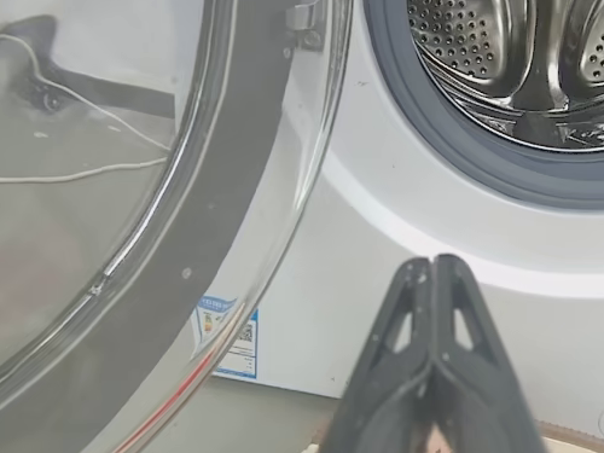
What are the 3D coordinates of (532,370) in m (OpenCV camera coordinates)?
(0.221, 0.142, 0.545)

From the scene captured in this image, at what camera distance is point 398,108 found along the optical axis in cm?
45.2

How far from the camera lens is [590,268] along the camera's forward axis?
477mm

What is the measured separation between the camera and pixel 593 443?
1.513ft

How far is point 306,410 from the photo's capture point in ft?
2.173

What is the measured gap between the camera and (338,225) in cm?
50.3

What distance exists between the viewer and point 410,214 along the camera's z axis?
19.64 inches

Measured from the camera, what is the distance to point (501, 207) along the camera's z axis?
1.548ft

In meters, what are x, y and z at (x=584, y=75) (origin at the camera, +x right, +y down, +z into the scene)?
(0.382, -0.211, 0.758)

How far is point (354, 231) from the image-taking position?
1.648ft

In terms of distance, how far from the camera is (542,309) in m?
0.500
